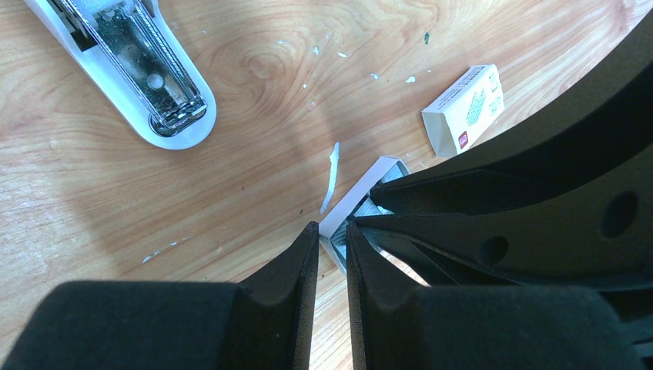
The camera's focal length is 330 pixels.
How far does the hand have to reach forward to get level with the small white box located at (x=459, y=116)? 0.065 m.
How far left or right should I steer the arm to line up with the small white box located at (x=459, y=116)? Right by 0.069 m.
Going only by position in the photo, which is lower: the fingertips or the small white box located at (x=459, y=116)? The fingertips.
